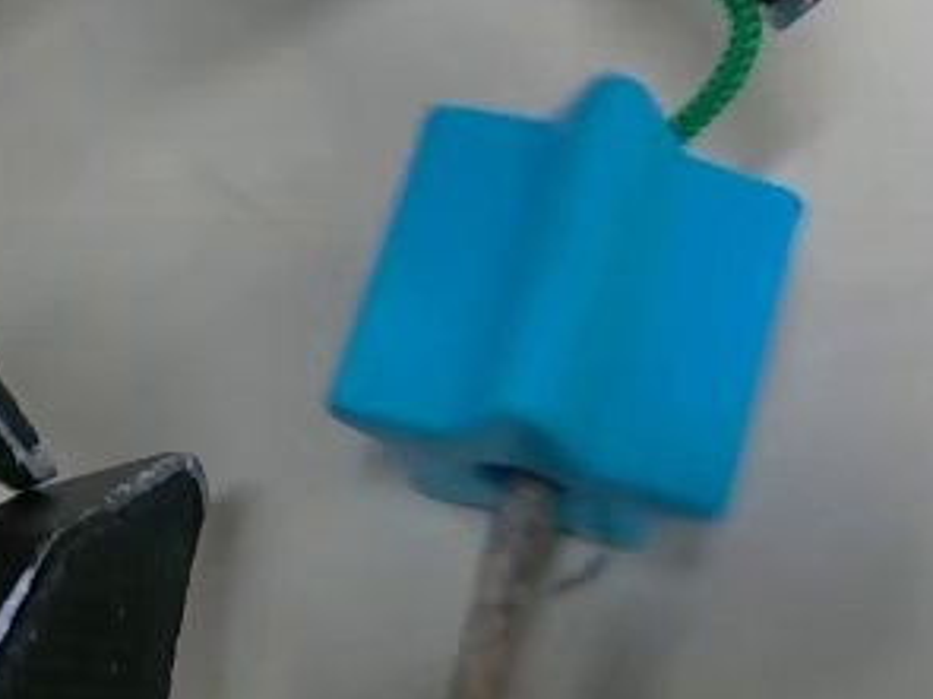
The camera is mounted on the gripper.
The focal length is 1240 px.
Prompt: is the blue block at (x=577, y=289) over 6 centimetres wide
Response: No

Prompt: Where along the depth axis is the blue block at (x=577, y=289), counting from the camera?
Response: Roughly 9.1 centimetres.

